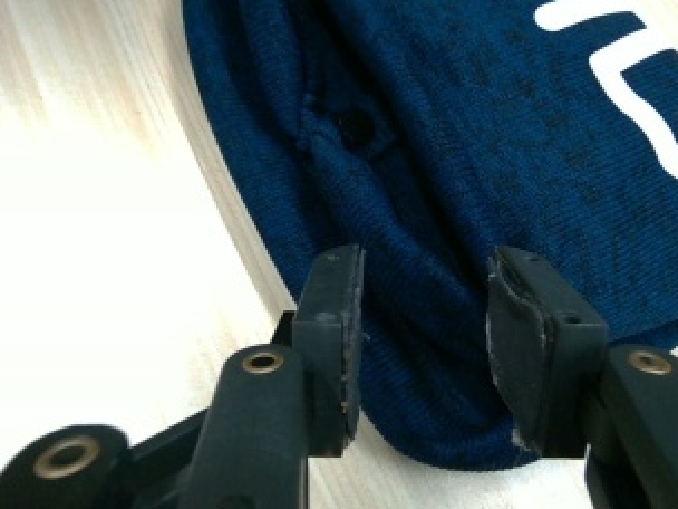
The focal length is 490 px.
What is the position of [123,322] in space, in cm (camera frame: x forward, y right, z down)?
(15.2, -6.4, 2.0)

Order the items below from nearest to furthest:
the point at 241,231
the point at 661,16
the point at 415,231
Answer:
1. the point at 415,231
2. the point at 241,231
3. the point at 661,16

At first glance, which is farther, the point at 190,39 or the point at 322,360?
the point at 190,39

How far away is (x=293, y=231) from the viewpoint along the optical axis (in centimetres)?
15.1

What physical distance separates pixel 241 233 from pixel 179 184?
27mm

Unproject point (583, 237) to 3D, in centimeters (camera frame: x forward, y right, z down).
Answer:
(13.3, 7.0, -0.5)

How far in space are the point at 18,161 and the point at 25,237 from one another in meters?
0.027

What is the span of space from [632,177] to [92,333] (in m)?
0.167

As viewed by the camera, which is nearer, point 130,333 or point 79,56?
point 130,333

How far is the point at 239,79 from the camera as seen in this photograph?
166 millimetres

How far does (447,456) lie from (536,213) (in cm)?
7.3

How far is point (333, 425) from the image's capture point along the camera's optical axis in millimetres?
77

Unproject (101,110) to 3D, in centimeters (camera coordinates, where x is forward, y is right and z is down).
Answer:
(17.5, -8.2, -5.0)

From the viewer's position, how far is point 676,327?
0.154 metres

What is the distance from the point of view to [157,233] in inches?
6.40

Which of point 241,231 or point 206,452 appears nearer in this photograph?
point 206,452

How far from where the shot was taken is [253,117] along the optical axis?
16.2cm

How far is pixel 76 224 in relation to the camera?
0.526 ft

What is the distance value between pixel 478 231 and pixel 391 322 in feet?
0.127

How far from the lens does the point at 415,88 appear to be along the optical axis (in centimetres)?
14.2

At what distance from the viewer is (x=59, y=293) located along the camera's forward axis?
15.2 centimetres

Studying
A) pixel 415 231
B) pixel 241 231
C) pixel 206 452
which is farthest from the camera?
pixel 241 231
